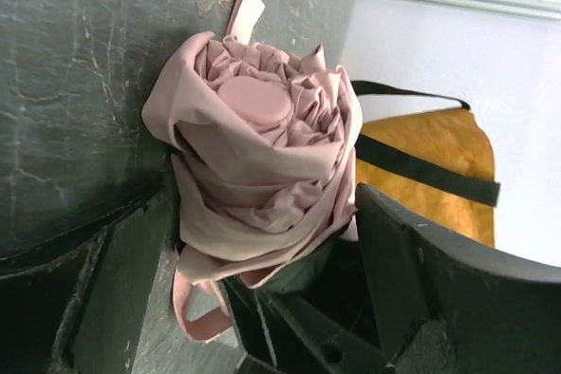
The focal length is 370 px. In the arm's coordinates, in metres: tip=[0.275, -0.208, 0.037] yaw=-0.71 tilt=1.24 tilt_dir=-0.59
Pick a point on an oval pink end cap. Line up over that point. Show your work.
Oval pink end cap: pixel (260, 102)
Where the gripper would land: (173, 173)
Gap right in the image ≈ -0.002 m
Gap up in the image ≈ 0.047 m
Image right, in the arm's axes = (cos(yaw), sin(yaw)) = (cos(-0.71), sin(-0.71)) = (0.758, -0.652)
Image up, in the arm's axes = (-sin(yaw), cos(yaw)) = (0.652, 0.758)
Move = gap right × image right + gap up × image up = -0.002 × (0.758, -0.652) + 0.047 × (0.652, 0.758) = (0.029, 0.037) m
New position = tip + move = (0.275, -0.208) + (0.029, 0.037) = (0.304, -0.171) m
Distance to move = √(0.029² + 0.037²) = 0.047 m
Lined up already (within 0.02 m)? 0.047 ≥ 0.02, so no
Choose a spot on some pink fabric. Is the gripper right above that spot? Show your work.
Pink fabric: pixel (264, 169)
Where the gripper would land: (173, 173)
Gap right in the image ≈ -0.017 m, ignoring height (the point only appears right of the landing spot because of the viewpoint)
Gap up in the image ≈ 0.035 m
Image right, in the arm's axes = (cos(yaw), sin(yaw)) = (cos(-0.71), sin(-0.71)) = (0.758, -0.652)
Image up, in the arm's axes = (-sin(yaw), cos(yaw)) = (0.652, 0.758)
Move = gap right × image right + gap up × image up = -0.017 × (0.758, -0.652) + 0.035 × (0.652, 0.758) = (0.010, 0.038) m
New position = tip + move = (0.275, -0.208) + (0.010, 0.038) = (0.285, -0.170) m
Distance to move = √(0.010² + 0.038²) = 0.039 m
Lined up (within 0.02 m)? 0.039 ≥ 0.02, so no
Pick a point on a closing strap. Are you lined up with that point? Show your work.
Closing strap: pixel (376, 153)
Where the gripper would land: (173, 173)
Gap right in the image ≈ 0.278 m
Gap up in the image ≈ -0.210 m, ignoring height (the point only appears above the landing spot because of the viewpoint)
Image right, in the arm's axes = (cos(yaw), sin(yaw)) = (cos(-0.71), sin(-0.71)) = (0.758, -0.652)
Image up, in the arm's axes = (-sin(yaw), cos(yaw)) = (0.652, 0.758)
Move = gap right × image right + gap up × image up = 0.278 × (0.758, -0.652) + (-0.210) × (0.652, 0.758) = (0.074, -0.340) m
New position = tip + move = (0.275, -0.208) + (0.074, -0.340) = (0.349, -0.548) m
Distance to move = √(0.074² + (-0.340)²) = 0.348 m
Lined up (within 0.02 m)? 0.348 ≥ 0.02, so no
